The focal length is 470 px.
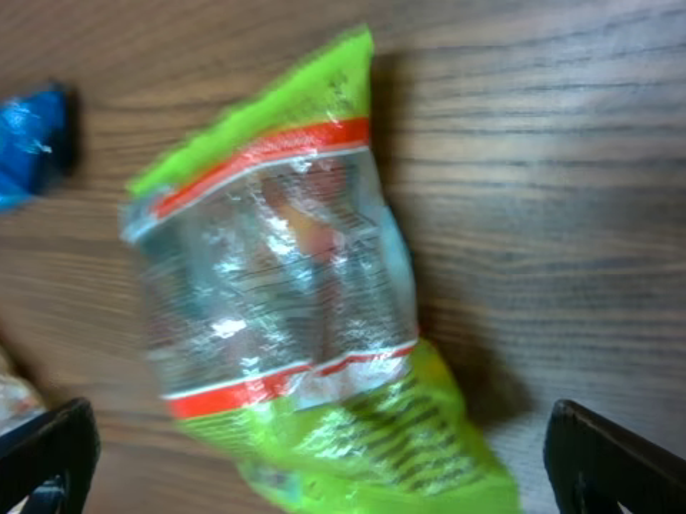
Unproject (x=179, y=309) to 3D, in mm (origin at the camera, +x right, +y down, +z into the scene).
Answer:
(-60, 19, 166)

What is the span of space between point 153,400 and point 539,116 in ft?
0.79

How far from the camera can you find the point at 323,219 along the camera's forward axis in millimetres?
138

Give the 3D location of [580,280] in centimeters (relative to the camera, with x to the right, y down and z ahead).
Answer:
(7.4, 0.7, 14.9)

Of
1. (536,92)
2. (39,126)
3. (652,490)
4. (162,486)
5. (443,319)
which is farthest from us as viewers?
(162,486)

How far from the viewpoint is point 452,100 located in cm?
15.5

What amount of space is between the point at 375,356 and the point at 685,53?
118 mm

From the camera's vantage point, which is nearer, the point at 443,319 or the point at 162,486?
the point at 443,319

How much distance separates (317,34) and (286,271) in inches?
3.64

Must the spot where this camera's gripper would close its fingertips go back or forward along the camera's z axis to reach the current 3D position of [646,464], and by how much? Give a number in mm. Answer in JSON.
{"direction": "back", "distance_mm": 26}

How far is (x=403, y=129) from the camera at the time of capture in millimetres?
164

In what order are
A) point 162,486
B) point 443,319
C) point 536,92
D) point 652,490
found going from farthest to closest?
point 162,486, point 443,319, point 536,92, point 652,490

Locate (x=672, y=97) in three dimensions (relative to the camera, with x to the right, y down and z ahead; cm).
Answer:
(8.9, -4.3, 12.9)

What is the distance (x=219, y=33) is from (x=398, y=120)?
88 mm

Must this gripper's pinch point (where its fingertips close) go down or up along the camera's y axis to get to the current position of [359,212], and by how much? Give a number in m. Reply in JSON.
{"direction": "up", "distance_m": 0.048}

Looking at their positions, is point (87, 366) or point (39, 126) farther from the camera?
point (87, 366)

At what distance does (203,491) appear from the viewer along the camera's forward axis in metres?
0.26

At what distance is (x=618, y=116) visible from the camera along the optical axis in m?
0.14

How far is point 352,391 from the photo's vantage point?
5.73 inches

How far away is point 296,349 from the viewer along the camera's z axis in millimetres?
144

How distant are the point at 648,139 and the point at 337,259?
0.09m

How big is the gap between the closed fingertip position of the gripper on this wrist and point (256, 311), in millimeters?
59

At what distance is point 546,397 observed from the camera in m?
0.16

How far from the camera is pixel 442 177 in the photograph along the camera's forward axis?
0.531 ft

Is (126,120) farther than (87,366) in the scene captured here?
No

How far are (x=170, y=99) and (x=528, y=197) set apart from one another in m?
0.16

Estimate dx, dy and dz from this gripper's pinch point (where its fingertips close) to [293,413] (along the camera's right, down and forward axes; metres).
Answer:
(-0.011, 0.016, 0.054)
